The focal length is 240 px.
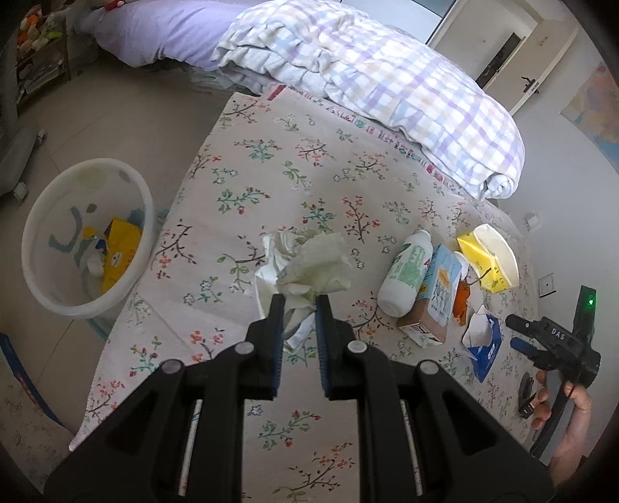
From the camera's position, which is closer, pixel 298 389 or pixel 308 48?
pixel 298 389

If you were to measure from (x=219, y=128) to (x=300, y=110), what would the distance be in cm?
12.9

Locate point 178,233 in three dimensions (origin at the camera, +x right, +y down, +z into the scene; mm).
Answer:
(-108, -9, 194)

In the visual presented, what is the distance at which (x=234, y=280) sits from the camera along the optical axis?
0.636 feet

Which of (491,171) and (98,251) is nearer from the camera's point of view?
(98,251)

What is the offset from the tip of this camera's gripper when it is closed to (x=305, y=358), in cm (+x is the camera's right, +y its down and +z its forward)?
(0.5, 6.2, 5.3)

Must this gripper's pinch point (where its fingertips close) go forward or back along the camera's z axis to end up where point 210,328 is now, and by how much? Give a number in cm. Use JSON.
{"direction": "forward", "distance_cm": 3.9}

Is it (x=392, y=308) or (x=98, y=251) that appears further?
(x=98, y=251)

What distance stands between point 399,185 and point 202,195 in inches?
10.85

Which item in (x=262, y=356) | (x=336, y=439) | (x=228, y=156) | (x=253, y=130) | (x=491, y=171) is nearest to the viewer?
(x=262, y=356)

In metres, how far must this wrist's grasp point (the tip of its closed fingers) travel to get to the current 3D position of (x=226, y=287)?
0.08

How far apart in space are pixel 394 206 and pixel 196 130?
2.212ft

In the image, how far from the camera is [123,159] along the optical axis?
0.54 metres

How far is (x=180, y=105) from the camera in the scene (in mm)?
701

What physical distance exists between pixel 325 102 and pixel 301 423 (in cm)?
44.2

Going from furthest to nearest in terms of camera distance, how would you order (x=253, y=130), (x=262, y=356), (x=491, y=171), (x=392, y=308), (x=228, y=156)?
(x=491, y=171) > (x=253, y=130) > (x=228, y=156) > (x=392, y=308) > (x=262, y=356)

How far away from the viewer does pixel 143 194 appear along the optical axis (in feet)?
0.68

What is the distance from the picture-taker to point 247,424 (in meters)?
0.14

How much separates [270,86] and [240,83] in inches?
8.47

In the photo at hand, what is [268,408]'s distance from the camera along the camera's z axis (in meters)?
0.15

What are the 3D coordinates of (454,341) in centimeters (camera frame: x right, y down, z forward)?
(20.0, 12.7, 24.1)

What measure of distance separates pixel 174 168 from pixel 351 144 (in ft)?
1.65

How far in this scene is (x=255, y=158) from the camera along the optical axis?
0.26 meters

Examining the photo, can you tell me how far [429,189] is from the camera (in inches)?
14.20

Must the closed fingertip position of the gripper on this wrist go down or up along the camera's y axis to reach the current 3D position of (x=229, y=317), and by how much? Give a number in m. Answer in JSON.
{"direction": "down", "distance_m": 0.025}

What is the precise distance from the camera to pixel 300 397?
16.6 centimetres

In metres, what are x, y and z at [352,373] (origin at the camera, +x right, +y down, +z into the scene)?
(0.017, 0.043, 0.069)
